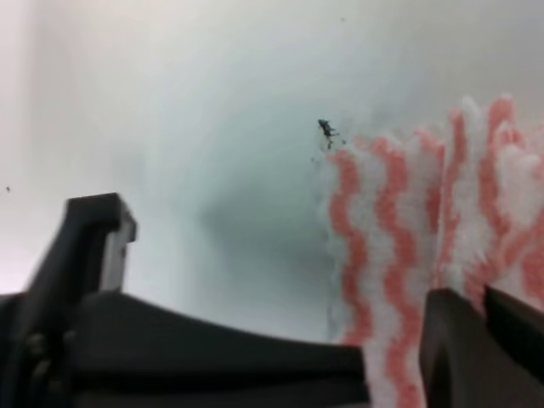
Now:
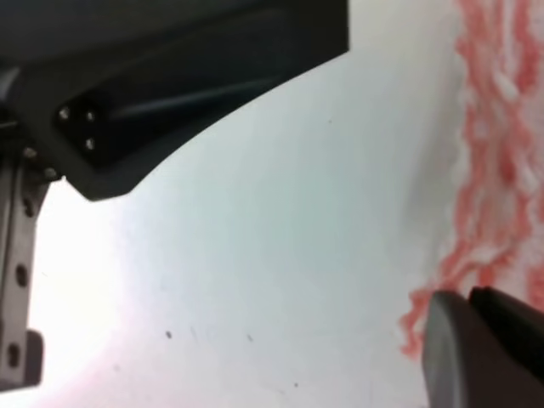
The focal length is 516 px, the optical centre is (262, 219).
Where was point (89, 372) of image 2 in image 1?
out of view
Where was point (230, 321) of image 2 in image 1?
out of view
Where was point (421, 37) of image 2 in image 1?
[289, 207]
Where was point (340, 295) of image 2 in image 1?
out of view
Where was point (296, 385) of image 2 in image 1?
out of view
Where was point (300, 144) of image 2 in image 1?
[211, 304]
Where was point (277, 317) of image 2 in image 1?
out of view
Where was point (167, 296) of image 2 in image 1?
out of view
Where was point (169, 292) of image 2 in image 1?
out of view
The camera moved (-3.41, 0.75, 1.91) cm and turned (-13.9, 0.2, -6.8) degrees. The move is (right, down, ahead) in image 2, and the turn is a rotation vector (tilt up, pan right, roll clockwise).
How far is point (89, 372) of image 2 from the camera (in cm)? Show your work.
Same point in image 1: out of view, so can't triangulate
Depth ~ 27.9 cm
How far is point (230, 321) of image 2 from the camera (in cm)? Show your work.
Same point in image 1: out of view, so can't triangulate
Depth ~ 21.6 cm
